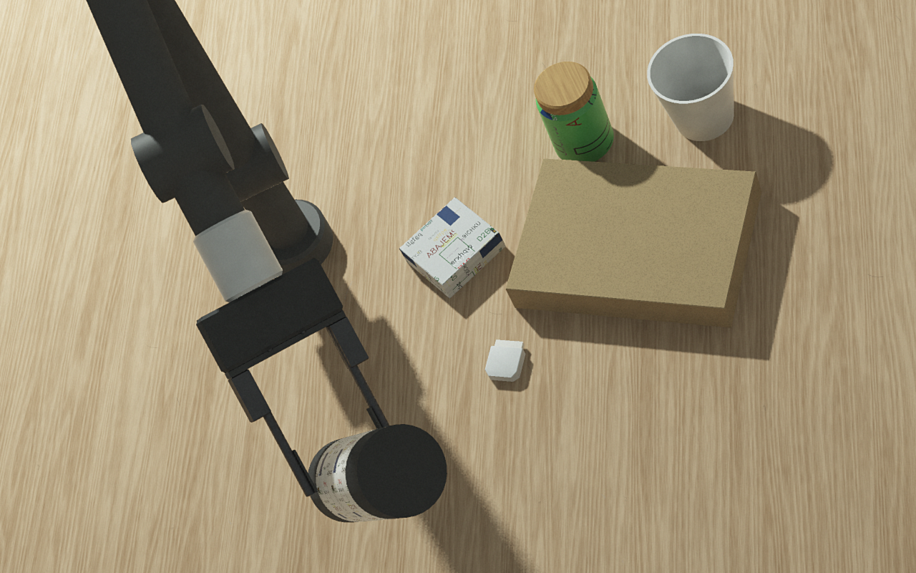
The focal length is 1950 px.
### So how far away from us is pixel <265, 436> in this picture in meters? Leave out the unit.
2.00

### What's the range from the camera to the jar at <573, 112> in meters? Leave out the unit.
1.99

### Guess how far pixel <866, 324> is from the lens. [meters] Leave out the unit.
1.88

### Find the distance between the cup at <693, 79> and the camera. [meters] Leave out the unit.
2.05

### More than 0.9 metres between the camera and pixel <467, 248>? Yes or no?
Yes.

